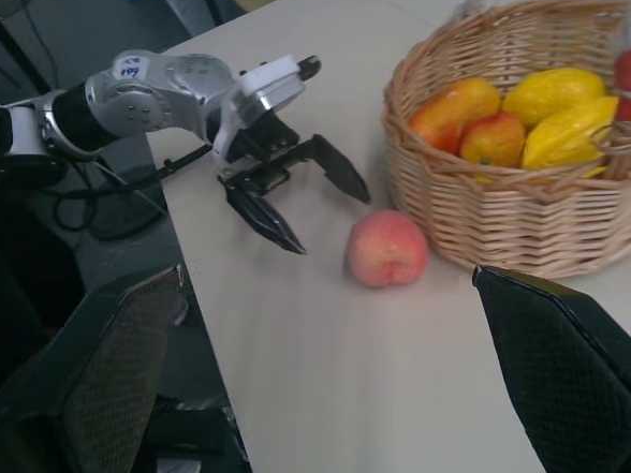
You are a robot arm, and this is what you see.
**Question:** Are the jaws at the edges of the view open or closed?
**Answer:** Wide open.

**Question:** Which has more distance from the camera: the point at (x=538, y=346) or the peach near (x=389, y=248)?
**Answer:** peach near (x=389, y=248)

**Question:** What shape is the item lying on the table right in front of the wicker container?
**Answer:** Roughly round, like a ball.

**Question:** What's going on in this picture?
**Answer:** A robot arm with a black gripper reaches over a white table toward a pinkish-red fruit beside a wicker basket of colorful fruit, with the camera's own gripper fingers at the edges.

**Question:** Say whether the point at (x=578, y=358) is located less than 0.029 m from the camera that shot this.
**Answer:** no

